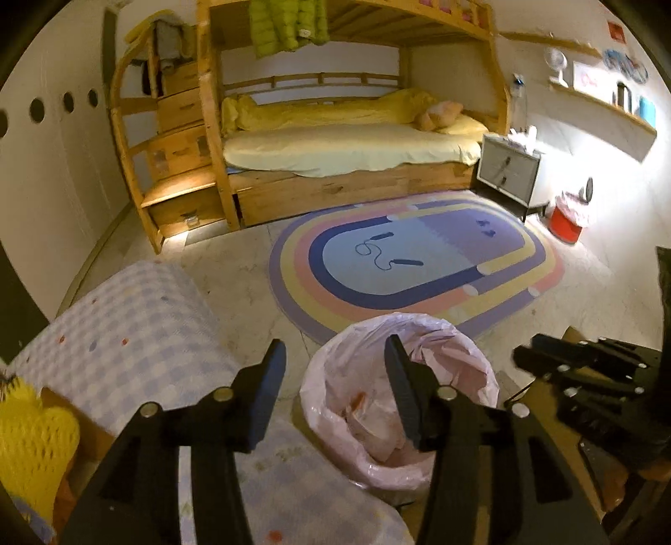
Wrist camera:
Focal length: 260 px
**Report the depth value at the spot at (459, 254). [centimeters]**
99.2 centimeters

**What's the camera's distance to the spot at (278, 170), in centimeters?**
108.4 centimeters

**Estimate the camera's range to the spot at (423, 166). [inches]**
51.5 inches

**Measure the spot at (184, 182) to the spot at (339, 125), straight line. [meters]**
1.113 meters

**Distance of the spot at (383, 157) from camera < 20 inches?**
No

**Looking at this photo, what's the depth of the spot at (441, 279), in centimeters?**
88.4 centimeters

